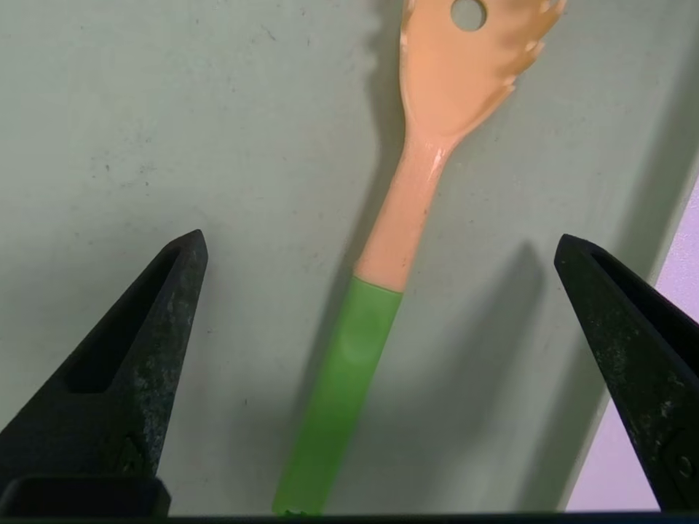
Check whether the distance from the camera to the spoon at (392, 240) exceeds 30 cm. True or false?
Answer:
False.
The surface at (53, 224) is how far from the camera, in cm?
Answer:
12.8 cm.
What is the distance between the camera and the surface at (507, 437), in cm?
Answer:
14.2 cm.
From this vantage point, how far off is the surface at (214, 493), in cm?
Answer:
13.9 cm.
